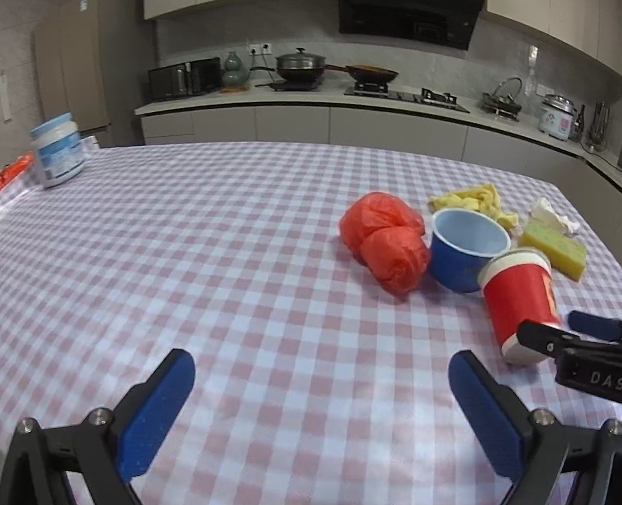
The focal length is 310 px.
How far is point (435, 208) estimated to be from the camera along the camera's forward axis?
38.0 centimetres

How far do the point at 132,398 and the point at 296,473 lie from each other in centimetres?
12.1

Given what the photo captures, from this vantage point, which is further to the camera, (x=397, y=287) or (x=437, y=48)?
(x=437, y=48)

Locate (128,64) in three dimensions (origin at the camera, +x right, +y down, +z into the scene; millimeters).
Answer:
(-1288, -1336, 1555)

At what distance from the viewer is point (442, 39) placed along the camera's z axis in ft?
4.862

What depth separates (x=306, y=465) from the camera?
0.488ft

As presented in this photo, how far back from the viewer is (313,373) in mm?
203

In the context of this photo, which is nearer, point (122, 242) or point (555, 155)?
point (122, 242)

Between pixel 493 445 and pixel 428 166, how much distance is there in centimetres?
53.4

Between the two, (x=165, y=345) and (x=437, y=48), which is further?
(x=437, y=48)

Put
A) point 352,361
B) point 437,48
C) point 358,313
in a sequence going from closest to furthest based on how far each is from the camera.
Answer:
point 352,361 < point 358,313 < point 437,48

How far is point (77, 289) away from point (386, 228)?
1.099 ft

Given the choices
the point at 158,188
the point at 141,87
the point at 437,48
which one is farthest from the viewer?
the point at 141,87

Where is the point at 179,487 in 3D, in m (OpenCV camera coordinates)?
(-0.081, 0.141, 0.130)

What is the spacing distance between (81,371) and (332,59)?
7.124ft

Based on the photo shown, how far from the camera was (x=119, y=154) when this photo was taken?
2.103 ft

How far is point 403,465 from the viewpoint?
14.6cm

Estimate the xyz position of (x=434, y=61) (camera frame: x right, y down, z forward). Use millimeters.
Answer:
(822, -1310, 1645)

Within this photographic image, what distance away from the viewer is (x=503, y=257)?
0.218 meters

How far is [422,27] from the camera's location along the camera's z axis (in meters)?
1.442

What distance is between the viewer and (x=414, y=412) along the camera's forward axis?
6.90 inches

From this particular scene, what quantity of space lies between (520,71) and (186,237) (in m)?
2.369

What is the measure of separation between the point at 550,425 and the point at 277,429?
6.22 inches
